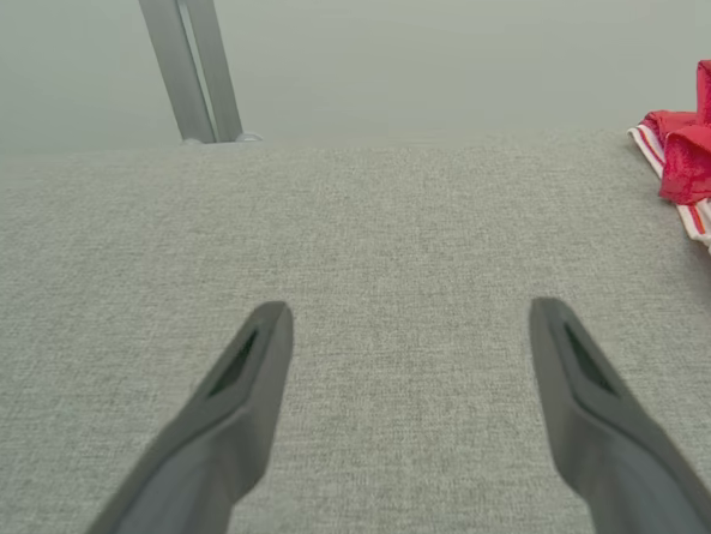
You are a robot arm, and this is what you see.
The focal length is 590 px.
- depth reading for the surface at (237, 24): 66 centimetres.
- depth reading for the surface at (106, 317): 25 centimetres.
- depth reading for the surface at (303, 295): 25 centimetres.
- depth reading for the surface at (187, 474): 7 centimetres.
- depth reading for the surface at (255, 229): 30 centimetres.
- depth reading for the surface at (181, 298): 26 centimetres.
